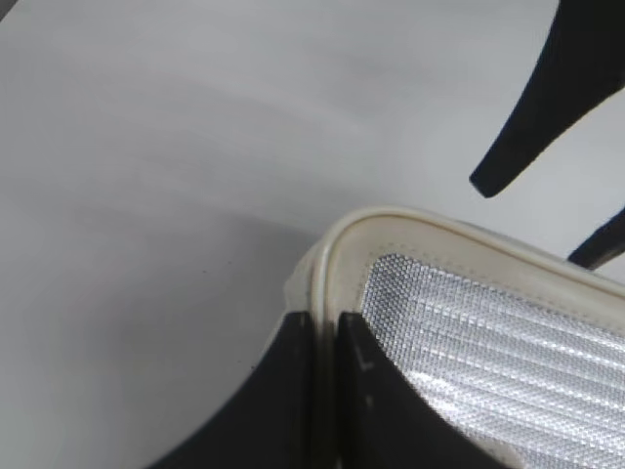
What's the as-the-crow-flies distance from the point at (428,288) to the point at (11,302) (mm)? Around 225 millimeters.
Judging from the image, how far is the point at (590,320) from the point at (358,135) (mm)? Close to 197 millimeters.
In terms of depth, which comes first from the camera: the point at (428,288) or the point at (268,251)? The point at (428,288) is the nearer one.
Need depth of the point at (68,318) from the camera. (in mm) Estimated at 262 millimeters.
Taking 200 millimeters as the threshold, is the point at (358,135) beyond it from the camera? Yes.
